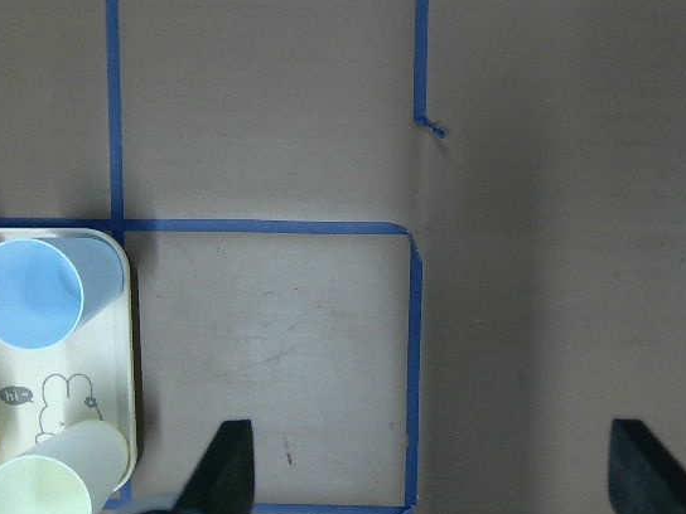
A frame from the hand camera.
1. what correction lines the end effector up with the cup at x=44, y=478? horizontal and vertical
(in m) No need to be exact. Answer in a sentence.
Shift it 0.29 m to the left and 0.18 m down.
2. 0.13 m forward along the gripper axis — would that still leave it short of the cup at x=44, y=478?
yes
